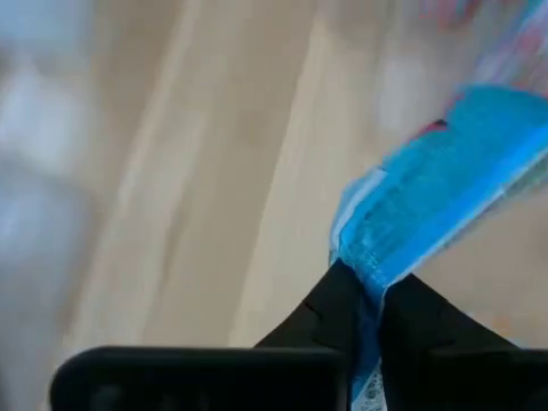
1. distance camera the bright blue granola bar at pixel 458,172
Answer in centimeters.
8.7 cm.
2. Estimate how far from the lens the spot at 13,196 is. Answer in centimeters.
24.4 cm.
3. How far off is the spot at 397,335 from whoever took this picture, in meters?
0.063 m.
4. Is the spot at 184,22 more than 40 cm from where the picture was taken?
No.
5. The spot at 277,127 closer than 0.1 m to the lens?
No.
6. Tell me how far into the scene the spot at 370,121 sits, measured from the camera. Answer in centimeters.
20.0 cm.
